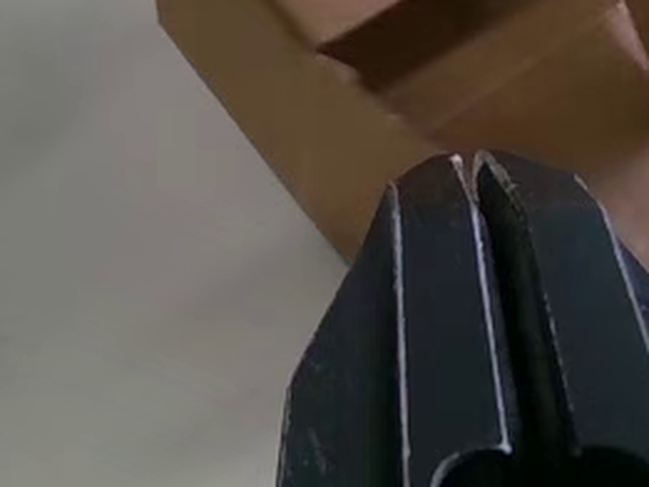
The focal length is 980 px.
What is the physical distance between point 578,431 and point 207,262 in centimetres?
16.3

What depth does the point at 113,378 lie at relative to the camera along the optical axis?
0.207 m

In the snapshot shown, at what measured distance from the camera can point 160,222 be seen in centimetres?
22.4

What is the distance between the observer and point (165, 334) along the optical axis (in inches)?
8.30

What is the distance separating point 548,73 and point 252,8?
0.274 feet

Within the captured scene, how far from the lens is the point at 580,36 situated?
0.236m

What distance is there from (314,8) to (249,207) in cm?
6.5

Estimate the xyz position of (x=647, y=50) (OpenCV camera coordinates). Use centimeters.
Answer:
(7.9, -4.7, 23.2)

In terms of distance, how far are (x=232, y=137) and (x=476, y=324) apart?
0.170 metres

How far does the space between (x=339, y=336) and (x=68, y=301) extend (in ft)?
0.519

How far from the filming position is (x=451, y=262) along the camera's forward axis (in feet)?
0.238

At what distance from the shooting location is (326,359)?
6.8 cm

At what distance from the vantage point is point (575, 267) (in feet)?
0.231

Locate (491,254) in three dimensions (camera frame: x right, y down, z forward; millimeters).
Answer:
(13, 1, 76)

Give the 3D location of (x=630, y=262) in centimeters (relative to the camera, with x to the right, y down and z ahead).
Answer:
(2.3, 0.1, 7.2)

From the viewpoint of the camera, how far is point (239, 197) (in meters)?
0.224

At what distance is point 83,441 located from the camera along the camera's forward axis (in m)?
0.202

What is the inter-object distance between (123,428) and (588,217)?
14.5 centimetres
